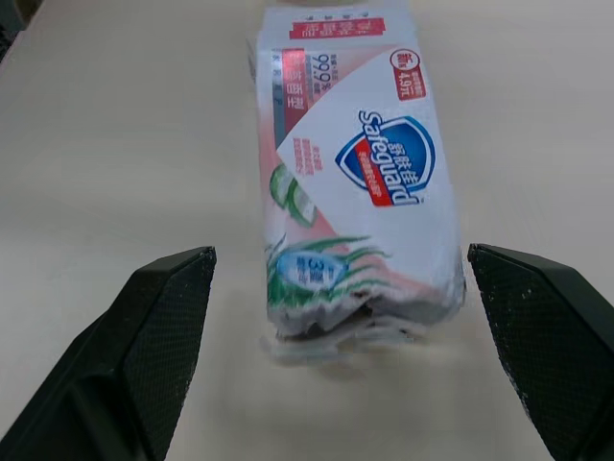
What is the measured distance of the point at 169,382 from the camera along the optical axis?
0.233 feet

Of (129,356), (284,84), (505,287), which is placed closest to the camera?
(129,356)

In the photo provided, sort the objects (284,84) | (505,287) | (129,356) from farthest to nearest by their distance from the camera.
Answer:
(284,84), (505,287), (129,356)

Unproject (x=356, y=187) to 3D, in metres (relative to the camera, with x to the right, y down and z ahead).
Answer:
(0.013, -0.012, 0.099)

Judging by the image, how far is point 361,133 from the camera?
0.348 ft

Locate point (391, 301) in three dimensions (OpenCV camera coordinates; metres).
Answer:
(0.019, 0.015, 0.086)

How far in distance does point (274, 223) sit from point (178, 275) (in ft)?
0.096

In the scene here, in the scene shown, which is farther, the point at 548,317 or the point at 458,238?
the point at 458,238

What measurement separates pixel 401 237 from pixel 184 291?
0.052 m

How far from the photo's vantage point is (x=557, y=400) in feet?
0.220

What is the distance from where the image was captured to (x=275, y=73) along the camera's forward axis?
118mm

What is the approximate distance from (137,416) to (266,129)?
0.080 metres

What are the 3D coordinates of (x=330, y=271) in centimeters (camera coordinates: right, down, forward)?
(0.5, 0.9, 8.7)

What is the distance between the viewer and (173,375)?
7.3 centimetres

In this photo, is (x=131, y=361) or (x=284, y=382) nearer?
(x=131, y=361)

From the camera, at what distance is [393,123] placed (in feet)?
0.351

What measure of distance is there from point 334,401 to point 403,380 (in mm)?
18

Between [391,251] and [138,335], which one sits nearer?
[138,335]

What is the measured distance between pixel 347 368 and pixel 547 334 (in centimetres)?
4.8

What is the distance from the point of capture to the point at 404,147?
104mm

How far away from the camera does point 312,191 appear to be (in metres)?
0.099

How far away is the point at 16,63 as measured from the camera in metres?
0.166
